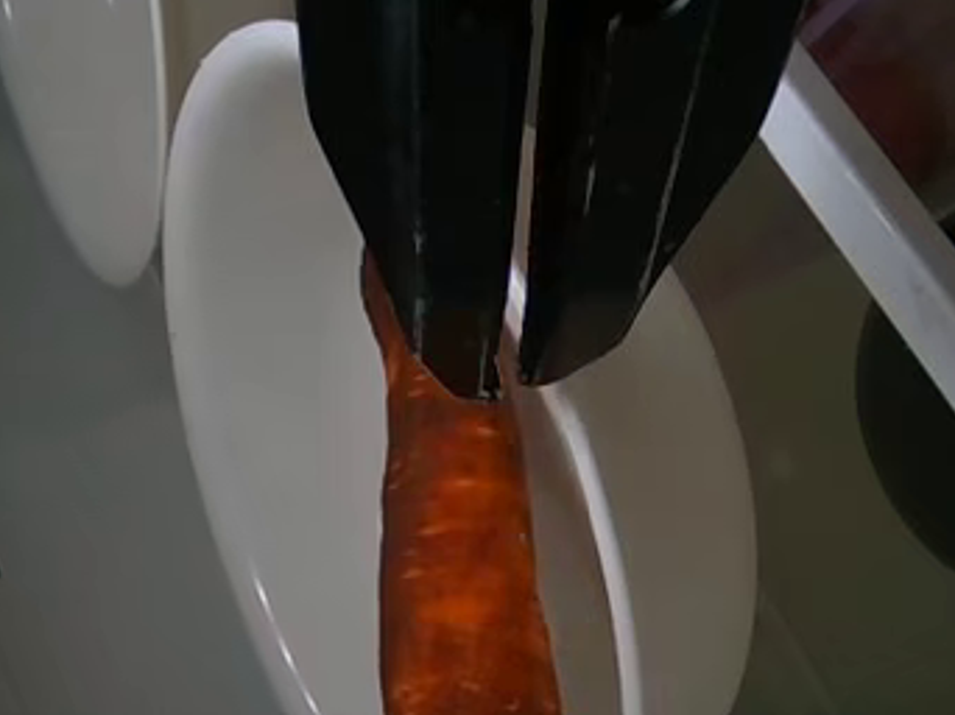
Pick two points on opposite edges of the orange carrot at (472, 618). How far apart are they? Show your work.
True size ≈ 2.0 cm
Edges: (380, 623), (542, 615)
Size in pixels = √((542 − 380)² + (623 − 615)²) = 162 px
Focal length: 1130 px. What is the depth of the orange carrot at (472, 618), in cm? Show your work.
Depth = focal length × true size ÷ size in pixels = 1130 × 2.0 ÷ 162 = 14.0 cm
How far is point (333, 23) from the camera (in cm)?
6.9
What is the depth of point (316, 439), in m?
0.253
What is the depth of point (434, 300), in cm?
8.5
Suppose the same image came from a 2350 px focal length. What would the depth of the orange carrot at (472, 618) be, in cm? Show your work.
Depth = focal length × true size ÷ size in pixels = 2350 × 2.0 ÷ 162 = 29.0 cm
